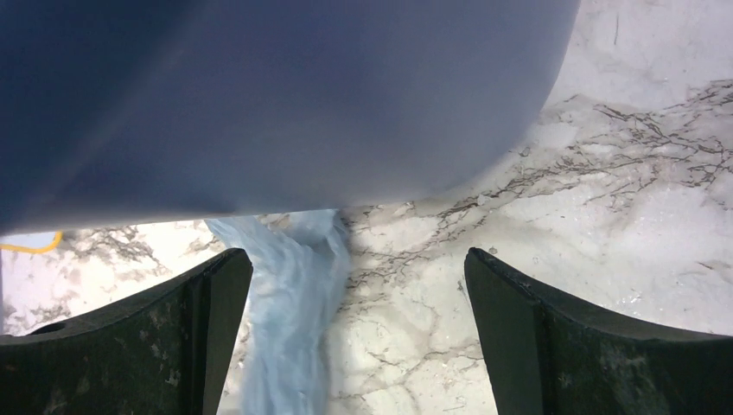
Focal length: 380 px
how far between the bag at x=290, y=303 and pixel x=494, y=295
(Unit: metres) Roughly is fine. I'd say 0.25 m.
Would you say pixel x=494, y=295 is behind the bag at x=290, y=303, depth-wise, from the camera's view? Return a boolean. false
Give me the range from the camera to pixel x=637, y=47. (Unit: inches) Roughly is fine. Its depth is about 9 in.
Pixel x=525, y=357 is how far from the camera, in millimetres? The depth is 92 mm.
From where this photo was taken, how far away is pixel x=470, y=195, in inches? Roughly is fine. It's 11 in away.
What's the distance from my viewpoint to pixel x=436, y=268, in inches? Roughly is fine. Around 11 in.
